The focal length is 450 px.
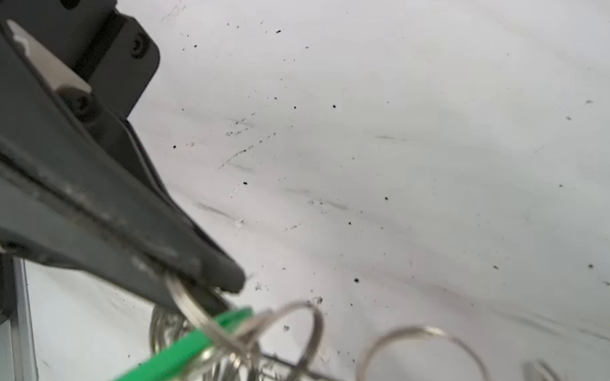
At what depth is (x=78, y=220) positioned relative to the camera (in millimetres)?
67

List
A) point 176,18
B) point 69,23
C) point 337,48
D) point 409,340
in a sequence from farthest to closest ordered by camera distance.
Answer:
point 176,18
point 337,48
point 409,340
point 69,23

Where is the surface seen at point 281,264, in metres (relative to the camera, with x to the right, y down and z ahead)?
(-0.017, 0.041, 0.278)

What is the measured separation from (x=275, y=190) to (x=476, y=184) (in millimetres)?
121

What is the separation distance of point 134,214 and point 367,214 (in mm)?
218

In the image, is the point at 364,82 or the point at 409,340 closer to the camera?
the point at 409,340

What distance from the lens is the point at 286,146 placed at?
1.044 feet

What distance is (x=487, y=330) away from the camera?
230 millimetres

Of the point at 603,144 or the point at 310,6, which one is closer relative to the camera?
the point at 603,144

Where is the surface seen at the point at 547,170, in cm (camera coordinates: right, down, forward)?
(12.4, -1.1, 25.6)

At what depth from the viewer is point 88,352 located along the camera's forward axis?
0.291 metres

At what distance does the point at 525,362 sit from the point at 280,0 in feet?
1.036

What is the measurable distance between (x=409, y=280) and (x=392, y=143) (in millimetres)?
84

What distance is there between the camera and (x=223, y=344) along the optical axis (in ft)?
0.242

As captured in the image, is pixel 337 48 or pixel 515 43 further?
pixel 337 48

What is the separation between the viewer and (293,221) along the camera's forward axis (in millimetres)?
288

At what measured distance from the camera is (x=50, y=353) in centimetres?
29.9

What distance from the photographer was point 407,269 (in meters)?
0.254

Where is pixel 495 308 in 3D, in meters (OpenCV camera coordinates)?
(0.088, 0.051, 0.233)

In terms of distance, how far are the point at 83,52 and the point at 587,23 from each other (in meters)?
0.290

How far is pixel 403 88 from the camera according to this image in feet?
1.016

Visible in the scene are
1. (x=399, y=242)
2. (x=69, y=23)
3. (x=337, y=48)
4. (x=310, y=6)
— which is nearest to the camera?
(x=69, y=23)

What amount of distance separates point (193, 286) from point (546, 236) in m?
0.218
